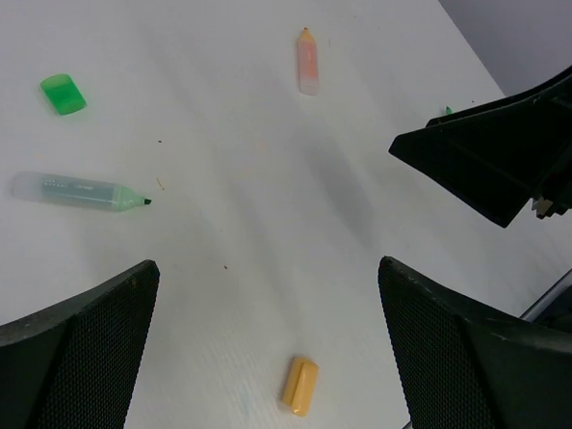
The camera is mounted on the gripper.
Where should a robot be, right or left of the pale green pen located at column 34, row 186, to pull it away from the side edge of the picture it's nearest? Right.
Treated as a south-up map, would the pale green pen located at column 34, row 186 lie to the south of the orange-pink pen located at column 307, row 48? No.
If the two objects were actually the same size, which would look smaller in the image, the orange-pink pen located at column 307, row 48 or the pale green pen located at column 34, row 186? The orange-pink pen.
If depth is the z coordinate along the optical axis, pointing away from the lens, is the depth of the pale green pen located at column 34, row 186 higher than that of the orange-pink pen located at column 307, row 48? No.
Would an arrow drawn from the gripper pointing toward the orange-pink pen located at column 307, row 48 aim to the left or right? Right.
Would the green cap located at column 59, row 87 be cut away before the middle if you cropped the photo bit by bit from its left side? Yes.
